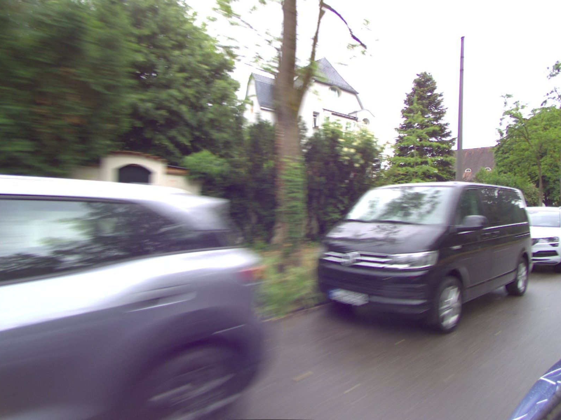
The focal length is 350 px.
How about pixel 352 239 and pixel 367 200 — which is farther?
pixel 367 200

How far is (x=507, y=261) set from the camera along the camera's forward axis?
5.55 metres

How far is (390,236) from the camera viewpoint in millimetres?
4415

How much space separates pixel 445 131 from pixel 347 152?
3384 cm

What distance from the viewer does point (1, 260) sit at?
254 cm

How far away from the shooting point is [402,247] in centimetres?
420

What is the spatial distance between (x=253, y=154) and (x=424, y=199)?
480 cm

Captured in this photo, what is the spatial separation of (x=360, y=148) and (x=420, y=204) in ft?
19.9

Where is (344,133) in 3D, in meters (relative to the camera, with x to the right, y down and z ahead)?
(2.32, -2.67, 12.67)

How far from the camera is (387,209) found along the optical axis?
252 inches

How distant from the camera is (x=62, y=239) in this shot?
68.2 inches

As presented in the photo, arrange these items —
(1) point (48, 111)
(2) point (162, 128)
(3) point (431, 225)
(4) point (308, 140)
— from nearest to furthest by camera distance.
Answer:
1. (3) point (431, 225)
2. (1) point (48, 111)
3. (4) point (308, 140)
4. (2) point (162, 128)

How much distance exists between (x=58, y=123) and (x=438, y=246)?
6.54 m

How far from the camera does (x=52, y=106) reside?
610 centimetres

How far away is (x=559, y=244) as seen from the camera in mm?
8440

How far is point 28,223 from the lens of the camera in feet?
5.63

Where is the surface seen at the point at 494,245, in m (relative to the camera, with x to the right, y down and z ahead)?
(3.15, 0.50, 5.20)

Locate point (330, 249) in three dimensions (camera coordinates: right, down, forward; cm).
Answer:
(71, 53, 493)

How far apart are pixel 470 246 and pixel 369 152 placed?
848cm

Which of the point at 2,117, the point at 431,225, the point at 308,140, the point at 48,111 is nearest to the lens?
the point at 431,225

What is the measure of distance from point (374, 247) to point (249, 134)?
23.3ft

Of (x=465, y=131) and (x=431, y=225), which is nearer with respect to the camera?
(x=431, y=225)

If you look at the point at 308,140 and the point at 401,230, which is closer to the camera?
the point at 401,230
